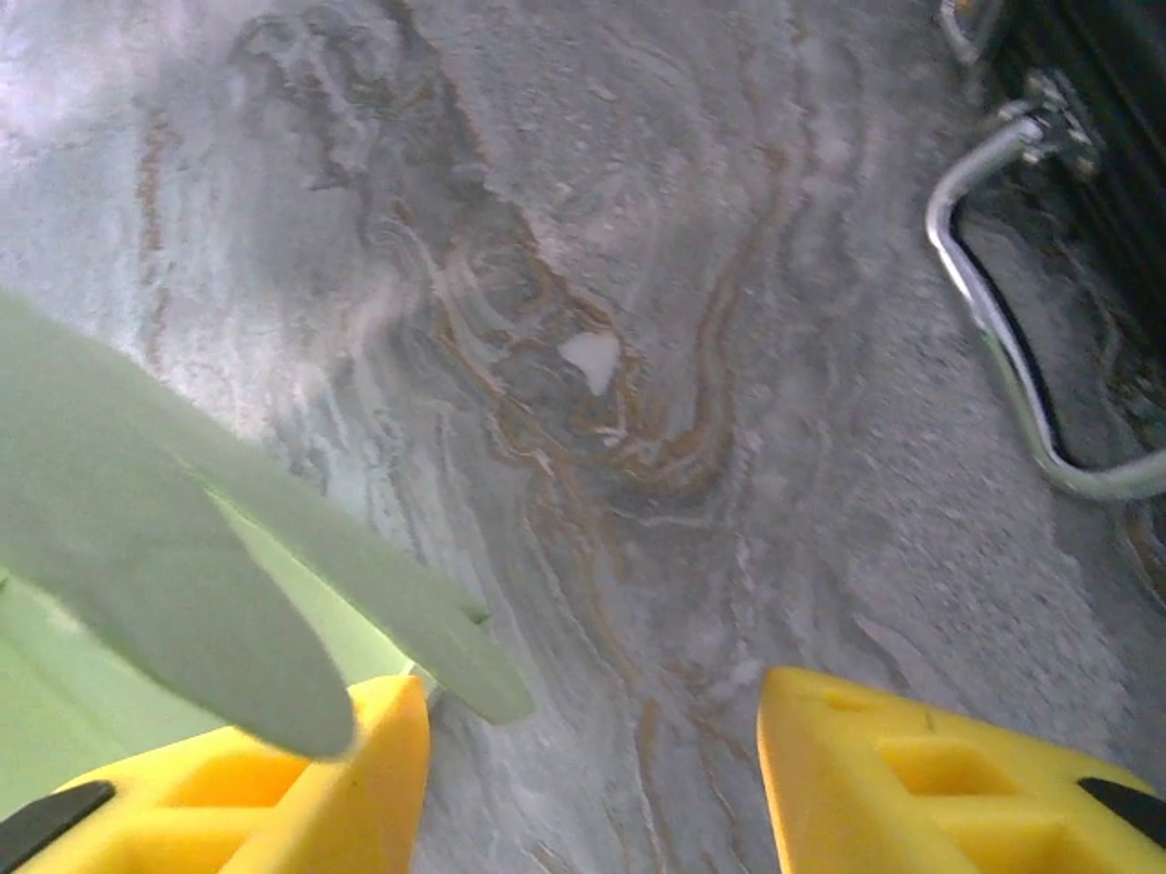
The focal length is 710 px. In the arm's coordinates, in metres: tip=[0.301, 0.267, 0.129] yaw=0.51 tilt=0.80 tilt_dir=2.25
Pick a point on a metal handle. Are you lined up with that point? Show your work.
Metal handle: pixel (1022, 141)
Spot straight below the gripper: (661, 697)
Offset right in the picture ≈ 0.108 m
Offset up in the picture ≈ 0.140 m
Picture right, in the arm's axes = (cos(yaw), sin(yaw)) = (cos(0.51), sin(0.51)) = (0.873, 0.488)
Picture up, in the arm's axes = (-sin(yaw), cos(yaw)) = (-0.488, 0.873)
Move = offset right * picture right + offset up * picture up = 0.108 * (0.873, 0.488) + 0.140 * (-0.488, 0.873) = (0.026, 0.175) m
Goal = tip + move = (0.301, 0.267) + (0.026, 0.175) = (0.327, 0.442) m
Length of the move = sqrt(0.026^2 + 0.175^2) = 0.177 m
Lined up (within 0.02 m)? 0.177 >= 0.02, so no
